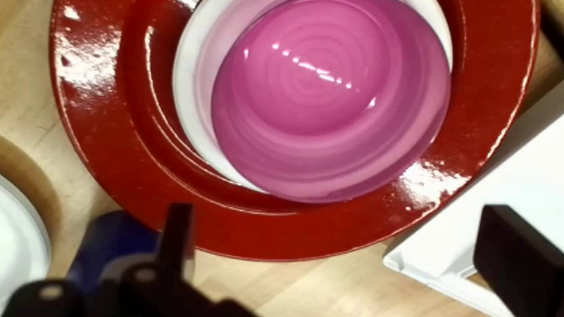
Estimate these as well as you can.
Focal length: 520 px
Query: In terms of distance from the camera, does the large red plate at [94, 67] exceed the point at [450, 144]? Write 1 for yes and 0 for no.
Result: 0
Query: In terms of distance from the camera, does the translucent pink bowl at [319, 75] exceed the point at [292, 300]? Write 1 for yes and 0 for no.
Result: 0
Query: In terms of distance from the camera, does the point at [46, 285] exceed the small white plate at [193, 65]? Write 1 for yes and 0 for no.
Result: 0
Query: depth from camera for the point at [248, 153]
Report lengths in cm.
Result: Estimated at 28.7 cm.
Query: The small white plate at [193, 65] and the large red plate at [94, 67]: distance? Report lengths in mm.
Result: That's roughly 54 mm.
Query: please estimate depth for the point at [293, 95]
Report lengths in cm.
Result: 30.4 cm from the camera.
